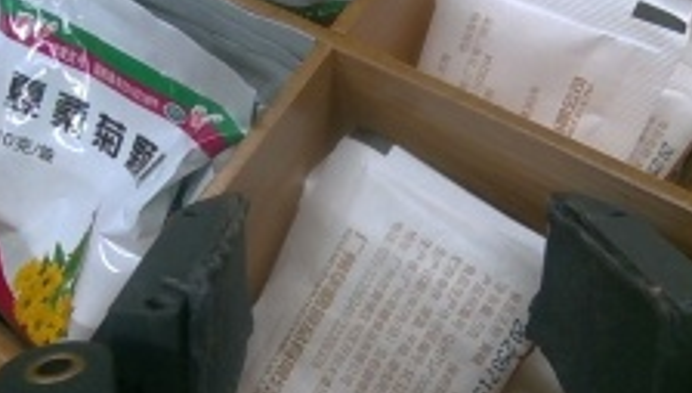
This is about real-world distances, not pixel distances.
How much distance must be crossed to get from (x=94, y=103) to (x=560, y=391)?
0.096m

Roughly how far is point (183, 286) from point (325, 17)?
0.217 feet

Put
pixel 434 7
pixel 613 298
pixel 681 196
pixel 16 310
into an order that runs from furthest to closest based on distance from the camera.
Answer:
1. pixel 434 7
2. pixel 16 310
3. pixel 681 196
4. pixel 613 298

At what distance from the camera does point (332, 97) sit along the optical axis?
11.9cm

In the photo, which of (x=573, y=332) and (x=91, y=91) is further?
(x=91, y=91)

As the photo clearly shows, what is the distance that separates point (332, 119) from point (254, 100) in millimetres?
23

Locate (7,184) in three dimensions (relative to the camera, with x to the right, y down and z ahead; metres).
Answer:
(-0.065, -0.002, 0.129)

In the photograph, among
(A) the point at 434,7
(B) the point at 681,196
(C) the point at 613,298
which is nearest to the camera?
(C) the point at 613,298

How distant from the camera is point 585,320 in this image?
0.263 ft

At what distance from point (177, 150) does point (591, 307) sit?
6.7 centimetres

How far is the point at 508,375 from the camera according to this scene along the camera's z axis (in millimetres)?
110

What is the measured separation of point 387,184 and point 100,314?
0.170 ft

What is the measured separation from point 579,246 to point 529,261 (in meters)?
0.028

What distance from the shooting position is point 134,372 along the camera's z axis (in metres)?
0.067

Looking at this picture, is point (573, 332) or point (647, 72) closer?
point (573, 332)

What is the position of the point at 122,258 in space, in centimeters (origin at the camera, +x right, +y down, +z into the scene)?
(-3.6, 1.0, 10.7)

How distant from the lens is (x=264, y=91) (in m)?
0.120

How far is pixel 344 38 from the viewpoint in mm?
112

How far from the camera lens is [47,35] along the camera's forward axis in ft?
0.395

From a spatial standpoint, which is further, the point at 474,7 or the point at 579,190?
the point at 474,7

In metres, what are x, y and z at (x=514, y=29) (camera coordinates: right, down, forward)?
(0.034, -0.033, 0.135)

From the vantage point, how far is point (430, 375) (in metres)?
0.112

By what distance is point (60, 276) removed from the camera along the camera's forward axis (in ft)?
0.389
